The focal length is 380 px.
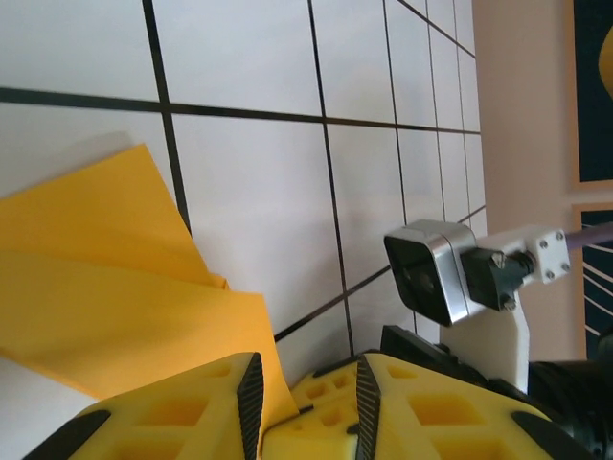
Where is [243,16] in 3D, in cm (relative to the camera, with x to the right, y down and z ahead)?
(-2.6, -9.2, 16.0)

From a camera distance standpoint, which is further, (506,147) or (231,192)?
(506,147)

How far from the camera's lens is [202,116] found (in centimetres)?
14.2

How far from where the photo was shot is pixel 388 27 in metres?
0.279

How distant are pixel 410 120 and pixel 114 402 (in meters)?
0.298

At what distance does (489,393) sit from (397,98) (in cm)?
25.9

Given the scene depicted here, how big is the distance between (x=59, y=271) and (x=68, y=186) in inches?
0.93

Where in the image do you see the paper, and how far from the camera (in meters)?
[116,288], 0.112 meters

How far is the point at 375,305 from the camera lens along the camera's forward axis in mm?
254

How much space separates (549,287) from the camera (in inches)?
22.57

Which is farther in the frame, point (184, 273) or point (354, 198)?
point (354, 198)

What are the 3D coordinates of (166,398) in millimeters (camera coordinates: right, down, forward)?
(-26, 31, 71)

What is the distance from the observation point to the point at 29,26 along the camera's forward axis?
98 mm

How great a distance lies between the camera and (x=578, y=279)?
55.2cm

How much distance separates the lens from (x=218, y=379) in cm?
7.6

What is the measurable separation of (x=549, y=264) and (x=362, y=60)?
0.167 metres

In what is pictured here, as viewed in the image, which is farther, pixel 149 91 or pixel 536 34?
pixel 536 34

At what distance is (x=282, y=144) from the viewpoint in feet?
0.587
